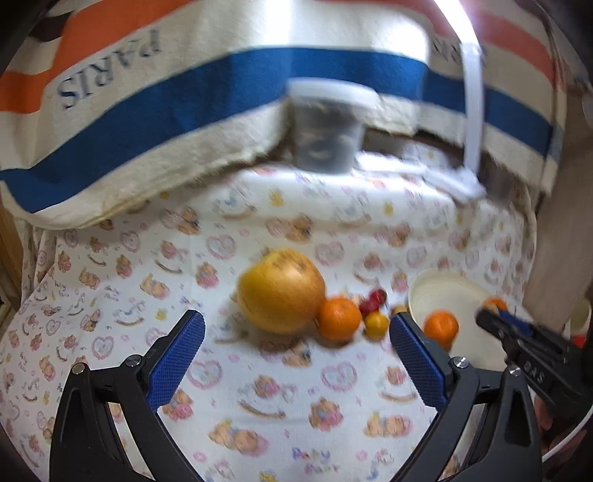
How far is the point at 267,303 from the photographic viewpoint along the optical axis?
193 millimetres

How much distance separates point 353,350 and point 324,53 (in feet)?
1.207

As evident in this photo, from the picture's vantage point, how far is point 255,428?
143mm

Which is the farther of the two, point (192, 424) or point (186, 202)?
point (186, 202)

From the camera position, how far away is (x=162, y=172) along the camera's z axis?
0.590ft

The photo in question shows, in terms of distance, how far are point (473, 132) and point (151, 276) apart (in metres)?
0.512

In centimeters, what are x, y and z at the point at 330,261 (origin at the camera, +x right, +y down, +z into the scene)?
(4.5, 1.8, 28.5)

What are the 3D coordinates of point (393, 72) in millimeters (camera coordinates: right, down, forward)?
(122, -217, 202)

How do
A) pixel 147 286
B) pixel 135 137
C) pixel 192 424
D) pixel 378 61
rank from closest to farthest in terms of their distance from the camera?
pixel 192 424
pixel 135 137
pixel 378 61
pixel 147 286

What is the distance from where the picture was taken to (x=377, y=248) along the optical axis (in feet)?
0.922

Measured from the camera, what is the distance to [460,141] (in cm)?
26.7

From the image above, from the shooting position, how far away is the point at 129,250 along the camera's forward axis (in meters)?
0.250

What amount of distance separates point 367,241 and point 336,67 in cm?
23.8

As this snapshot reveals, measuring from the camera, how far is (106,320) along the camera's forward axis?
7.84 inches

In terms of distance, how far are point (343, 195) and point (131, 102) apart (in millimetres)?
245

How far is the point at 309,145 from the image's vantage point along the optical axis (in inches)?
9.24

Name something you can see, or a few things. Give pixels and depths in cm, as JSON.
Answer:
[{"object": "striped cloth", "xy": [148, 93], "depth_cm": 14.0}, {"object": "bear-print cover", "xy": [259, 389], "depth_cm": 17.7}, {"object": "lidded plastic tub", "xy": [326, 126], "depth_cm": 21.6}, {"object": "pomelo", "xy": [282, 290], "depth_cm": 19.2}]

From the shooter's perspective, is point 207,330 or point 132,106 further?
point 207,330
